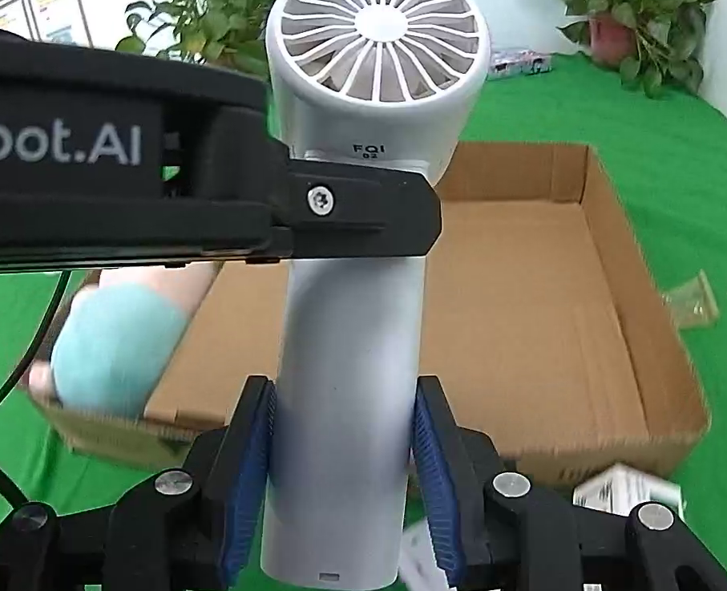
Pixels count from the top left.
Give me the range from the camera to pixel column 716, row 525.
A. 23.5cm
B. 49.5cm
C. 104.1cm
A

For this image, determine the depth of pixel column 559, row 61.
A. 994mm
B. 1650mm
A

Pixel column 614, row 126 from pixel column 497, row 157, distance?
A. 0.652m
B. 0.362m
B

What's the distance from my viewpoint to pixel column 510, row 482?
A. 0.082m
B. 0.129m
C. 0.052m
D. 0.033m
A

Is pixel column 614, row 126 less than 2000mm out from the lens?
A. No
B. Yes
B

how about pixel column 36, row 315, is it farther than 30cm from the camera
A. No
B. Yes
B

